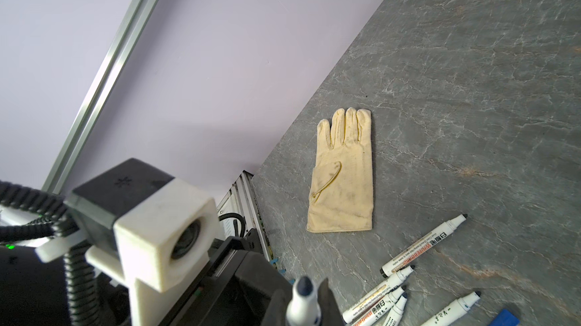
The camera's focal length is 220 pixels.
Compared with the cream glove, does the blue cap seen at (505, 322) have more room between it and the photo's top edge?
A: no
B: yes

B

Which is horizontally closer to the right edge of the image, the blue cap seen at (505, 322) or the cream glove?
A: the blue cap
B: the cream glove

A

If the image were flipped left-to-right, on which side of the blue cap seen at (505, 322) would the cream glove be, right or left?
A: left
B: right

B

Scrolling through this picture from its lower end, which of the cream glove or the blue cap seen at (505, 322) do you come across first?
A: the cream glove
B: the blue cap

B

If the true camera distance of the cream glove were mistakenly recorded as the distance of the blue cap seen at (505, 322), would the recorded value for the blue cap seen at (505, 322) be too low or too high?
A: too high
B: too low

A

